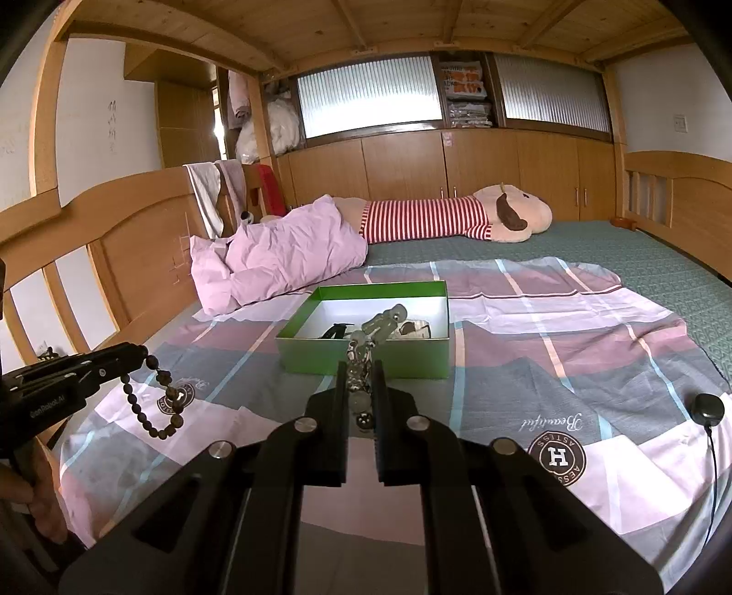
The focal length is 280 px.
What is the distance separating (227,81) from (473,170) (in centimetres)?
144.9

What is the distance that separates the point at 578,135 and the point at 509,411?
5.085 ft

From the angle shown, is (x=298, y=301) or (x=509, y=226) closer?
(x=298, y=301)

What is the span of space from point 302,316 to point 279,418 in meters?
0.214

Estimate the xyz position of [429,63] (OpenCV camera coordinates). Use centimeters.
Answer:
(33.6, -116.9, 101.4)

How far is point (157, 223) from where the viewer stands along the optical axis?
62.6cm

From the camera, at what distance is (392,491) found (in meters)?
0.248

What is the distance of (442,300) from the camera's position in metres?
0.548

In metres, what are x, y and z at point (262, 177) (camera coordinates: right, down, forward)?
(-0.471, -0.565, 1.187)

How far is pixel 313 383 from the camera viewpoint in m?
0.435

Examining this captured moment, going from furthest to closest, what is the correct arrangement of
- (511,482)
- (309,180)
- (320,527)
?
(309,180), (320,527), (511,482)

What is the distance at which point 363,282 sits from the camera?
2.550 ft

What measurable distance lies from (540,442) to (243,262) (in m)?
0.828

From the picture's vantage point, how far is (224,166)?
892mm

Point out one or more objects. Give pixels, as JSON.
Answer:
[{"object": "cable", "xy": [715, 478]}]

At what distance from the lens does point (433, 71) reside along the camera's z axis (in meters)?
1.035

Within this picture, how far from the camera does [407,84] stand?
1.091m

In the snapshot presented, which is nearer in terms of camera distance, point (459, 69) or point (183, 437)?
point (183, 437)
